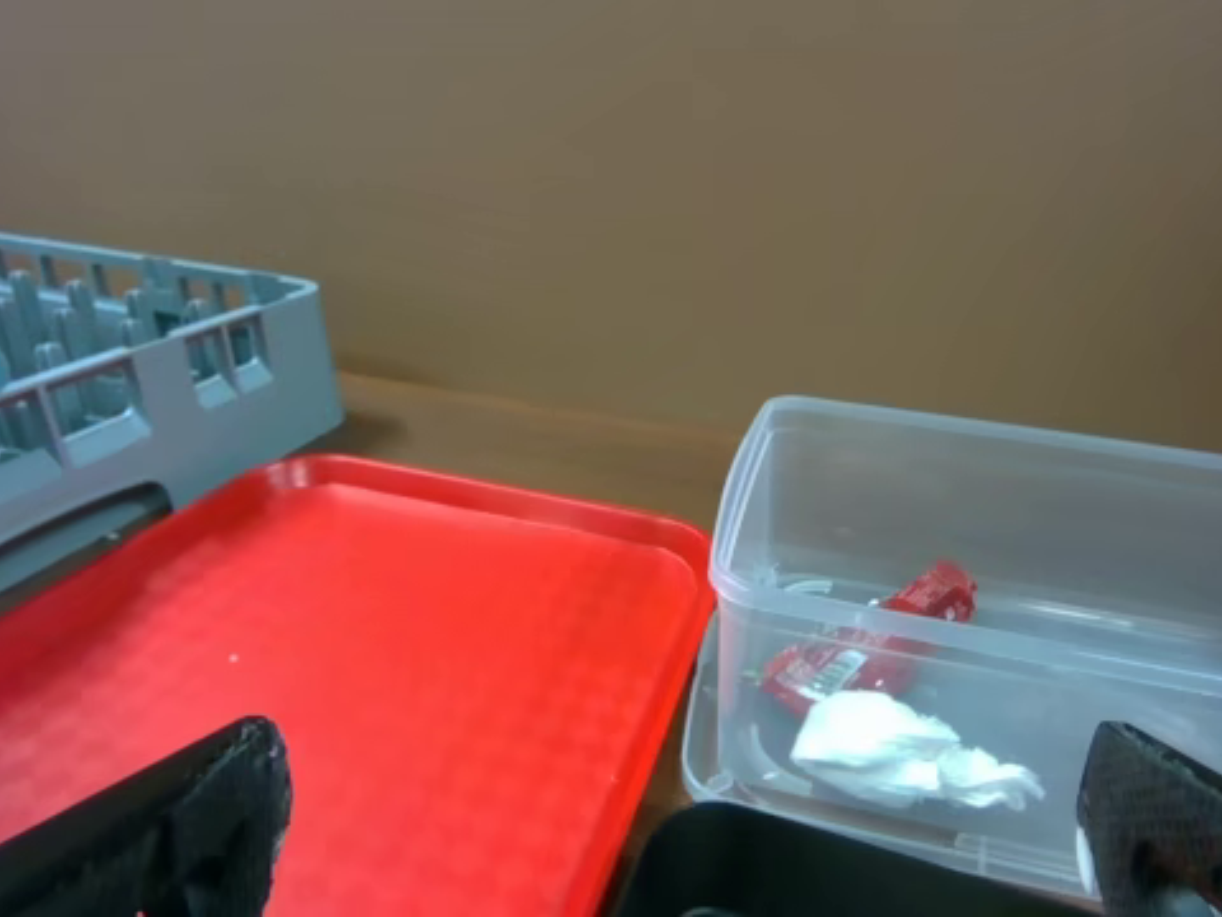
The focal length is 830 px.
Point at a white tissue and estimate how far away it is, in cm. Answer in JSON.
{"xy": [877, 750], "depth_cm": 29.5}
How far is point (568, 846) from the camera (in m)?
0.294
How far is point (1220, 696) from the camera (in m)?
0.245
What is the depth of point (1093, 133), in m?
0.502
